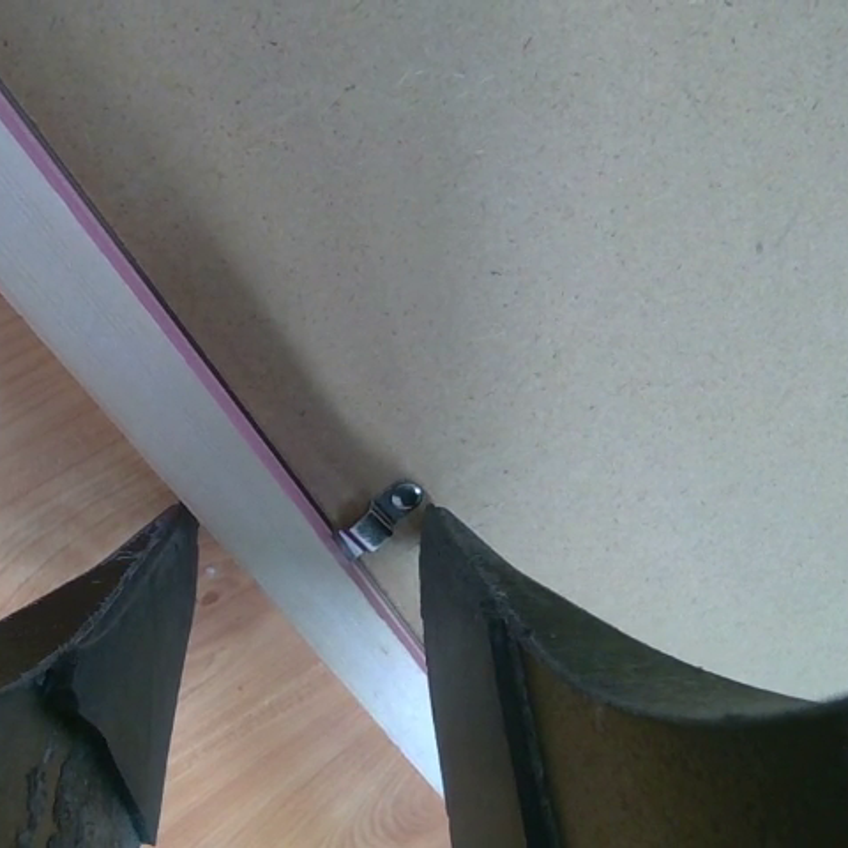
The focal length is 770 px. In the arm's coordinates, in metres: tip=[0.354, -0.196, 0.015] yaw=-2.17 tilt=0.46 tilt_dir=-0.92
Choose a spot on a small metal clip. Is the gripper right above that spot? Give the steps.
Small metal clip: pixel (400, 499)
Spot straight below the gripper: (305, 520)
Gap right in the image ≈ 0.019 m
Gap up in the image ≈ 0.004 m
Image right, in the arm's axes = (cos(yaw), sin(yaw)) = (cos(-2.17), sin(-2.17)) = (-0.564, -0.826)
Image up, in the arm's axes = (-sin(yaw), cos(yaw)) = (0.826, -0.564)
Move = gap right × image right + gap up × image up = 0.019 × (-0.564, -0.826) + 0.004 × (0.826, -0.564) = (-0.007, -0.018) m
Target = tip + move = (0.354, -0.196) + (-0.007, -0.018) = (0.347, -0.214) m
Distance to move = √((-0.007)² + (-0.018)²) = 0.019 m
Lined up (within 0.02 m)? 0.019 < 0.02, so yes
